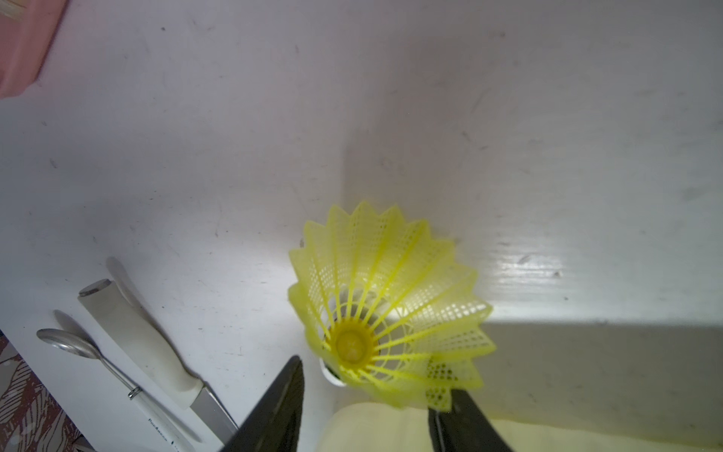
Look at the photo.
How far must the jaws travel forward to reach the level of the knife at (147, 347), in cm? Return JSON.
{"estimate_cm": 6.2}
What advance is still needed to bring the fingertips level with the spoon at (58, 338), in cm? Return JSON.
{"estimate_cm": 9.3}
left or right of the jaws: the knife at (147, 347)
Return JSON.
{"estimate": "left"}
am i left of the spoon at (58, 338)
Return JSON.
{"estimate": false}
